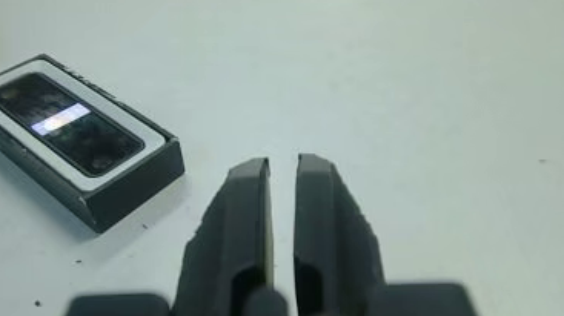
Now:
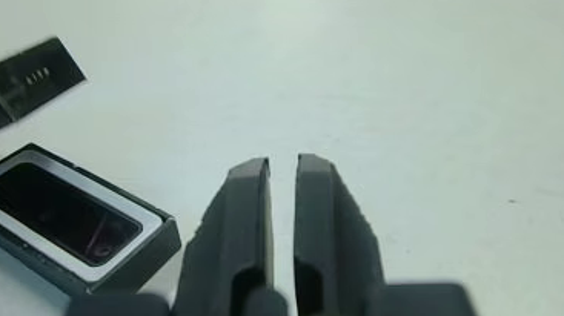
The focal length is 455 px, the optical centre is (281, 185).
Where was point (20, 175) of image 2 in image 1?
[29, 84]
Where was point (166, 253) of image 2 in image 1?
[167, 177]
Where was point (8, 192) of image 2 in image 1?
[16, 99]
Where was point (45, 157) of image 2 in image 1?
[56, 68]
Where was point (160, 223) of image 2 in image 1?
[163, 142]
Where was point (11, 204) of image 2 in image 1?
[17, 111]
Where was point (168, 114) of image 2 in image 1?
[188, 42]
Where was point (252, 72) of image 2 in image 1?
[281, 9]
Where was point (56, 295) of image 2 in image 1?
[49, 201]
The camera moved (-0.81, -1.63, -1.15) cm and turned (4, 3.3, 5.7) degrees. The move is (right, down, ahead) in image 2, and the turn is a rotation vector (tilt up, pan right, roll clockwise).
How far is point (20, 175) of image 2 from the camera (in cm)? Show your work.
Same point in image 1: (29, 84)
Lens distortion: small
Without the rotation = (29, 84) rotated by (-4, -3.3, -5.7) degrees = (-11, 141)
Parallax in y = 141 - 175 = -34 px
Pixels from centre = 141 - 185 = -44 px
Depth = (focal length * move down - pixels from centre * move ahead) / parallax = (455 * (-1.63) - (-44) * (-1.15)) / (-34) = (-741.65 - 50.6) / (-34) = -792.25 / (-34) = 23.3 cm
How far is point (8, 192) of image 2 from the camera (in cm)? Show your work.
Same point in image 1: (16, 99)
Lens distortion: small
Without the rotation = (16, 99) rotated by (-4, -3.3, -5.7) degrees = (-24, 158)
Parallax in y = 158 - 192 = -34 px
Pixels from centre = 158 - 185 = -27 px
Depth = (focal length * move down - pixels from centre * move ahead) / parallax = (455 * (-1.63) - (-27) * (-1.15)) / (-34) = (-741.65 - 31.05) / (-34) = -772.7 / (-34) = 22.7 cm
